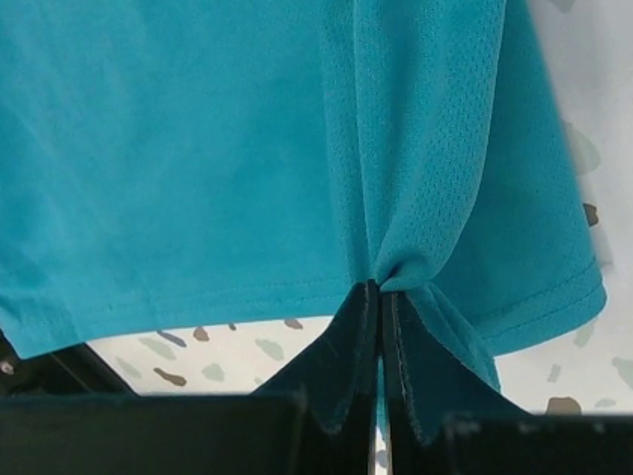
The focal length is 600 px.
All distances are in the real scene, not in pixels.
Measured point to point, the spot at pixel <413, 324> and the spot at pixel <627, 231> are 11 centimetres apart.
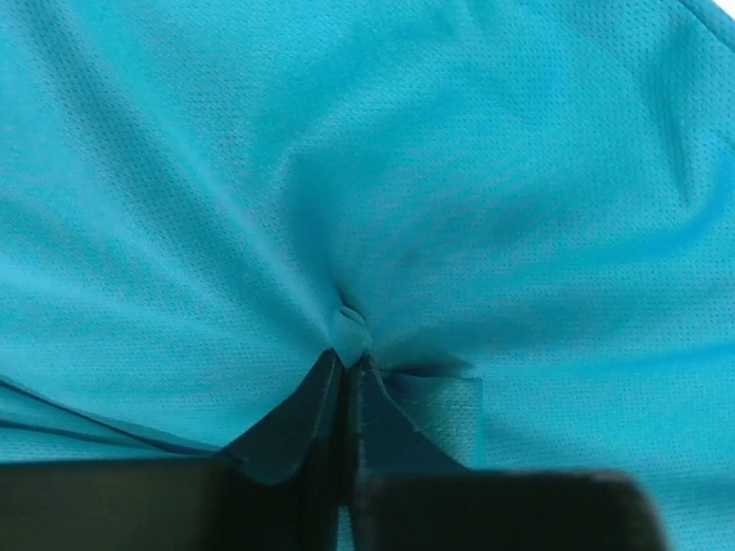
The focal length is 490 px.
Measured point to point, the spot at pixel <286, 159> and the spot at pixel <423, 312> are 6 centimetres apart.
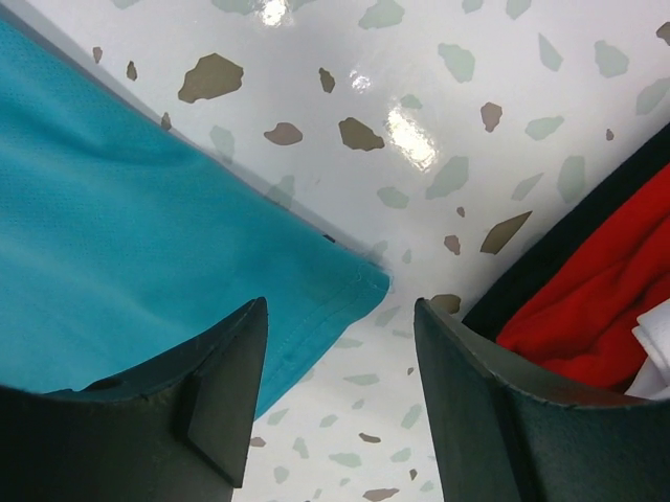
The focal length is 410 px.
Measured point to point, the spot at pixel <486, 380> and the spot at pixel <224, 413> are 6 centimetres apart.
